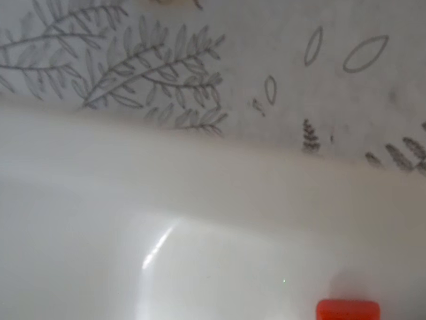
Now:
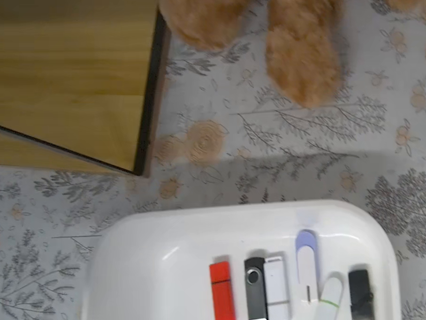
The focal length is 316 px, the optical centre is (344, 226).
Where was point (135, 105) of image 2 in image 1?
out of view
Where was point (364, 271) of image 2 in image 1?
out of view
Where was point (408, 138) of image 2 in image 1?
out of view
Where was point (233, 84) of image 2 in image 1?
out of view
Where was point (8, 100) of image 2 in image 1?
out of view
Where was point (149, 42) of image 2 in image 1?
out of view
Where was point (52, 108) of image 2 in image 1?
out of view
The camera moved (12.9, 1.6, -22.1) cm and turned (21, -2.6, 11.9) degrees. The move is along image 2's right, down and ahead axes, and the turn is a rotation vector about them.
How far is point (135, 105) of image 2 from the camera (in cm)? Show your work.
Match in image 1: out of view, so can't triangulate
Estimated depth ≈ 32.6 cm
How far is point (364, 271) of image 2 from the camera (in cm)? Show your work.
Match in image 1: out of view, so can't triangulate
Estimated depth ≈ 27.2 cm
